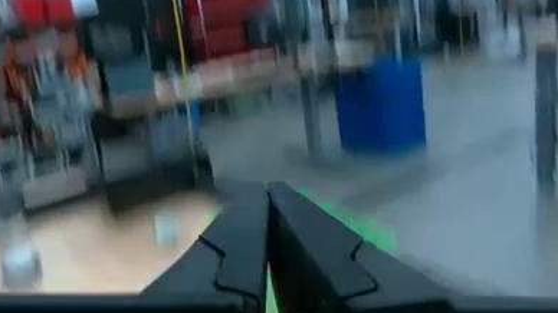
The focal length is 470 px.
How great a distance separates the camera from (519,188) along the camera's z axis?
266.4 cm

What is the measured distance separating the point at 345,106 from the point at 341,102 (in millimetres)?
50

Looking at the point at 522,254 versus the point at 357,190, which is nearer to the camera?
the point at 522,254

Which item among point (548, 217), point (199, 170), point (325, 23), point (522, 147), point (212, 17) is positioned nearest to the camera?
point (199, 170)

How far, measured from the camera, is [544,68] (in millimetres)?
2401

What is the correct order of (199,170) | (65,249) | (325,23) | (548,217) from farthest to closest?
1. (325,23)
2. (548,217)
3. (199,170)
4. (65,249)

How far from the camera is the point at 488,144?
3439 millimetres

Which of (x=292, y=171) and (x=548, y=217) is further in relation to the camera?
(x=292, y=171)

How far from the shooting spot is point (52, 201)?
713 millimetres

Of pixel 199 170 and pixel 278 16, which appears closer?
pixel 199 170

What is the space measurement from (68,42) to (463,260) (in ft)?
6.59

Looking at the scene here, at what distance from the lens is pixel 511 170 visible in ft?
9.64

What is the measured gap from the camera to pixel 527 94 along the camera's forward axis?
182.09 inches

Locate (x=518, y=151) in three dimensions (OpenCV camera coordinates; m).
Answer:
(1.521, -0.043, 3.219)

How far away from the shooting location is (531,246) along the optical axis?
210.8 centimetres

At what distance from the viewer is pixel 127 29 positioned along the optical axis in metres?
4.17

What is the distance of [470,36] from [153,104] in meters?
4.51

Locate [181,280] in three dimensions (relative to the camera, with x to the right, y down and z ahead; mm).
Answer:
(-13, 16, 62)

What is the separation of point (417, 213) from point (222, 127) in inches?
106.83

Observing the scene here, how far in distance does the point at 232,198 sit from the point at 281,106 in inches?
182.35

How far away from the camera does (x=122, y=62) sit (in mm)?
2199

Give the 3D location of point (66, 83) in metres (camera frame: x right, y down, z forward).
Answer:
(-1.025, -0.348, 2.112)

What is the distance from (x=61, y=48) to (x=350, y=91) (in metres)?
2.06
